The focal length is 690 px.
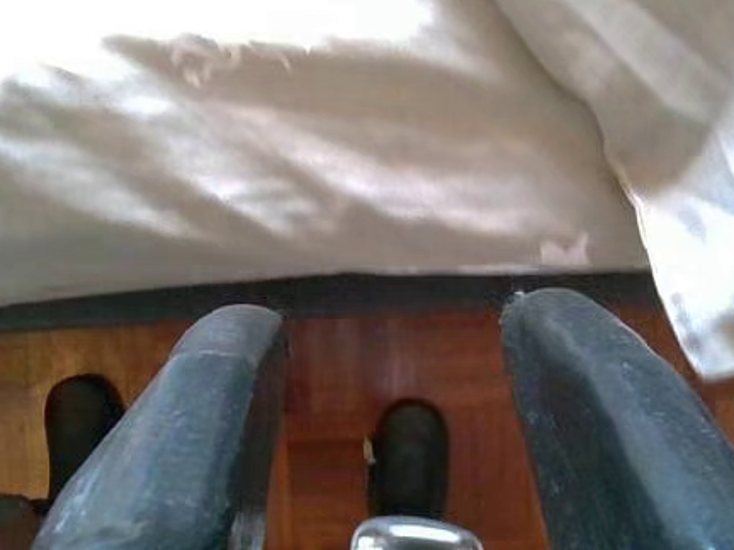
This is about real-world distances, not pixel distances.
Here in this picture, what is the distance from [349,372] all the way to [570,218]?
0.456 m

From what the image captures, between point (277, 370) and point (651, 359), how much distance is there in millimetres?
45

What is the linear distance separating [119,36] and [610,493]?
204 mm

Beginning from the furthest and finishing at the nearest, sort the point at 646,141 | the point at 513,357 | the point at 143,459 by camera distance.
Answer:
the point at 646,141, the point at 513,357, the point at 143,459

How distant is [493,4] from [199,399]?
165mm

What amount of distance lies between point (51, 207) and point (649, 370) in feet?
0.732

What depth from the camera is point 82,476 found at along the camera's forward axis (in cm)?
6.2

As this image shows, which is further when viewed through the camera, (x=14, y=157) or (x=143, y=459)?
(x=14, y=157)

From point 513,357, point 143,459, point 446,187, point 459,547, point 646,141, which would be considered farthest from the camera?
point 459,547

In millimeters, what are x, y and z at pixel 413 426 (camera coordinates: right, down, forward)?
(44, 145, 650)

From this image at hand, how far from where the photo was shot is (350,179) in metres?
0.234

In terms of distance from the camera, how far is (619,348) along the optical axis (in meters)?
0.075

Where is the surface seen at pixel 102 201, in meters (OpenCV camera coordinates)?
(-0.093, -0.026, 0.239)

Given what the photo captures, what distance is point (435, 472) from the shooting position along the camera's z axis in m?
0.639

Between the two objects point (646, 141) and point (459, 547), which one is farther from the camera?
point (459, 547)

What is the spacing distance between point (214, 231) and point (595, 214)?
13.5cm

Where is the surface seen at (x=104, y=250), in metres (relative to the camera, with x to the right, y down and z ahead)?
(-0.098, -0.009, 0.255)

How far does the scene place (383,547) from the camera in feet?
1.016

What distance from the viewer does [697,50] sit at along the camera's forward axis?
172 millimetres

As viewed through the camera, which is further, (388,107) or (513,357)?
(388,107)

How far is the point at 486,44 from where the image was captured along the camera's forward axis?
203mm

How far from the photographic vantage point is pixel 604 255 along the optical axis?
248mm

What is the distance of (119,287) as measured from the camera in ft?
0.900
